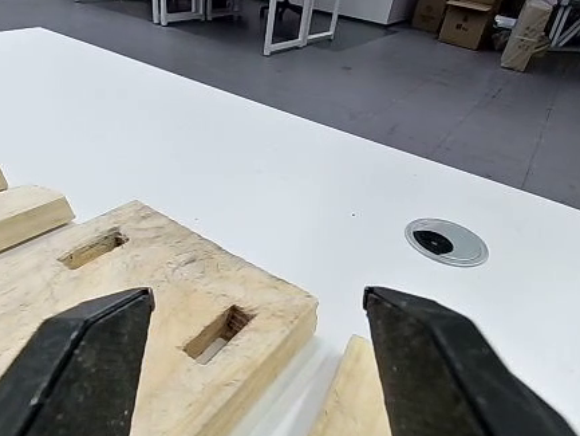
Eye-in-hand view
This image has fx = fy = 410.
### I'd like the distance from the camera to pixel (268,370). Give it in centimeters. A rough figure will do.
About 17 centimeters.

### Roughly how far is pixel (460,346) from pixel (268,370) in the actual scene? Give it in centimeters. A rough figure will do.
It comes to 12 centimeters.

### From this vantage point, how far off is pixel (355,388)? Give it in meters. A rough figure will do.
Roughly 0.16 meters.

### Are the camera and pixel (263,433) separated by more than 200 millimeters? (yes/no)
No

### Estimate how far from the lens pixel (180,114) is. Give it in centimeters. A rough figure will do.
It's roughly 46 centimeters from the lens.

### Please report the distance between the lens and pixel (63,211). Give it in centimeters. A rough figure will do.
I'd estimate 26 centimeters.

